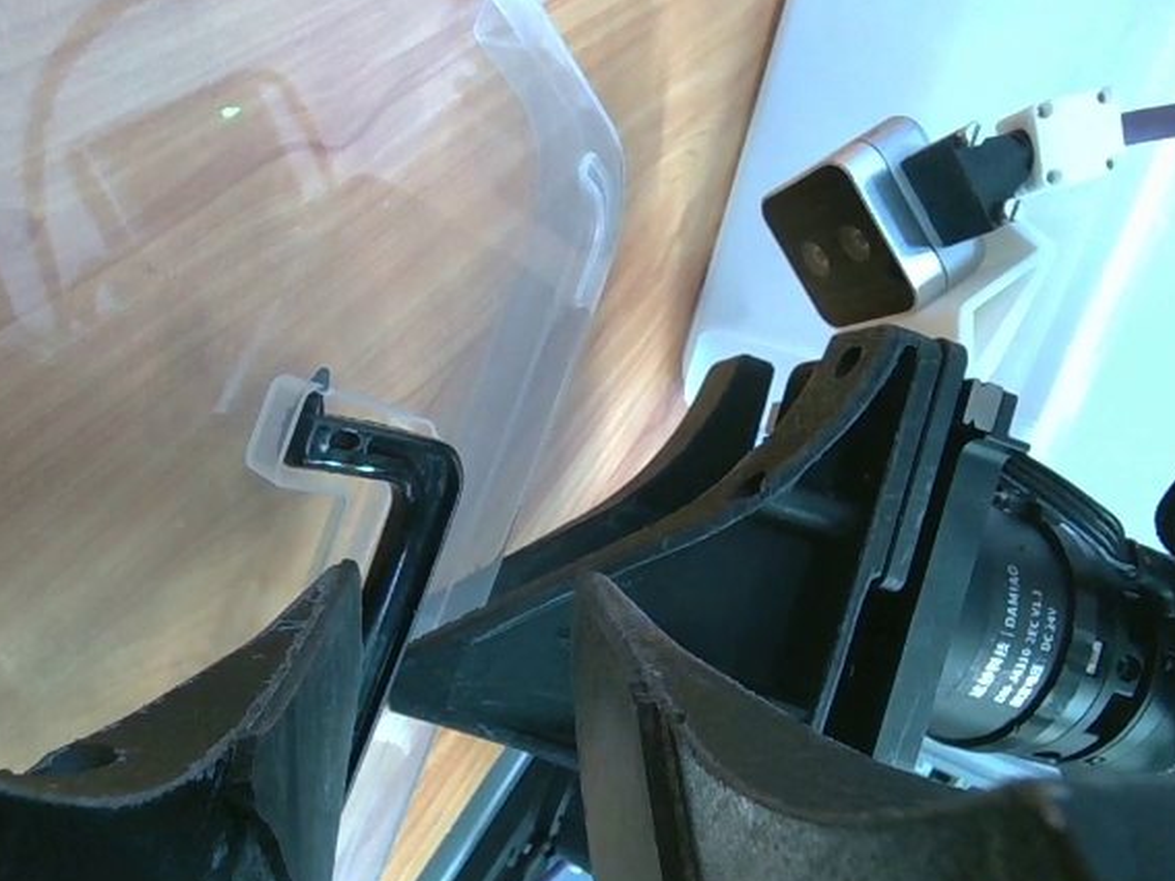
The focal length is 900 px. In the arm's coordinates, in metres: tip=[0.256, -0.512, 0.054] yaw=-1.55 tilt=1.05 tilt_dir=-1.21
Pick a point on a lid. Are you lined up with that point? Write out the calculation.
Lid: pixel (3, 220)
Going straight down, the gripper lands at: (286, 516)
Offset right in the picture ~ -0.041 m
Offset up in the picture ~ 0.066 m
Picture right, in the arm's axes = (cos(yaw), sin(yaw)) = (cos(-1.55), sin(-1.55)) = (0.021, -1.000)
Picture up, in the arm's axes = (-sin(yaw), cos(yaw)) = (1.000, 0.021)
Move = offset right * picture right + offset up * picture up = -0.041 * (0.021, -1.000) + 0.066 * (1.000, 0.021) = (0.065, 0.042) m
Target = tip + move = (0.256, -0.512) + (0.065, 0.042) = (0.321, -0.470) m
Distance to move = sqrt(0.065**2 + 0.042**2) = 0.077 m
Lined up (within 0.02 m)? 0.077 >= 0.02, so no
